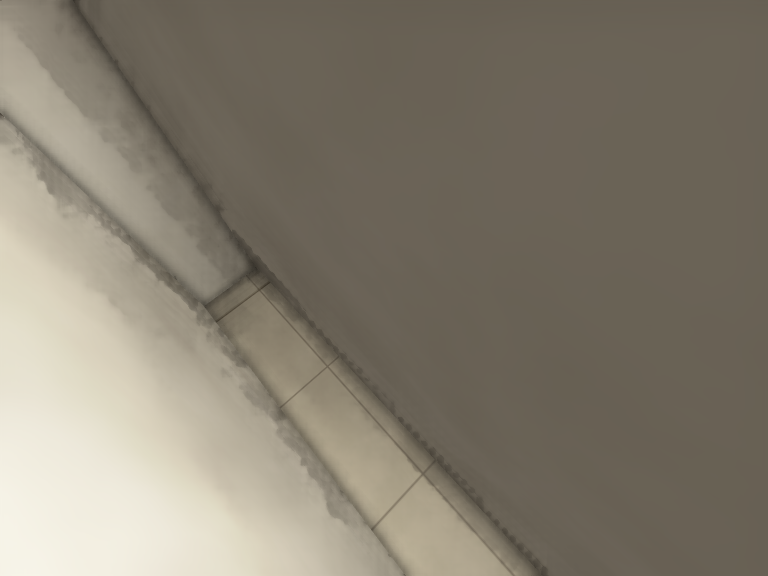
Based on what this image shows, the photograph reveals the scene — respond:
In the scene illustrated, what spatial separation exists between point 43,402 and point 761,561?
0.427 meters

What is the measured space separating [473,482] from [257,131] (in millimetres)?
781

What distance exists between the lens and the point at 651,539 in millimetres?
292

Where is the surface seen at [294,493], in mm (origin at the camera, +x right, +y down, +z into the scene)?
(-143, 328, 590)

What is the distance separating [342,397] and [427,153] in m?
1.102

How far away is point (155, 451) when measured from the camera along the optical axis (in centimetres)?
30.8

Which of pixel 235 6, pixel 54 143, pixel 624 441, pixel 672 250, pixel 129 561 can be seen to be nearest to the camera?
pixel 672 250

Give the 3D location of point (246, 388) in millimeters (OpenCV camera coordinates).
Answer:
(-341, 250, 919)

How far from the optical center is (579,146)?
12.9 cm

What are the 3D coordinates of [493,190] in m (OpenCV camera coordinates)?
(0.052, -0.046, 0.176)

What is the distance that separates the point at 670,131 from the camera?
0.347ft

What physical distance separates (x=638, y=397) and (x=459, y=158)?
154 mm

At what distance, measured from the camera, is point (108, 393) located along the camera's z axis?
0.310 metres

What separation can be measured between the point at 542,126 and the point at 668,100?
0.040m

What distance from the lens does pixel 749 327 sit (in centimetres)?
12.4

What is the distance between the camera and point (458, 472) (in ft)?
2.860

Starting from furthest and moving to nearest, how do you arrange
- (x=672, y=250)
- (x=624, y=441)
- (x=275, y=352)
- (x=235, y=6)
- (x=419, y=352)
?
1. (x=275, y=352)
2. (x=419, y=352)
3. (x=235, y=6)
4. (x=624, y=441)
5. (x=672, y=250)

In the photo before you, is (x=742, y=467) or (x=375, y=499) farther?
(x=375, y=499)

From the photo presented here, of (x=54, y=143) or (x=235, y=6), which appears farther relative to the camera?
(x=54, y=143)

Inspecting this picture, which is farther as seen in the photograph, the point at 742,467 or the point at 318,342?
the point at 318,342

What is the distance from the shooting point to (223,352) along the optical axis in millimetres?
1022

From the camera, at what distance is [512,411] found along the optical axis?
0.344 meters
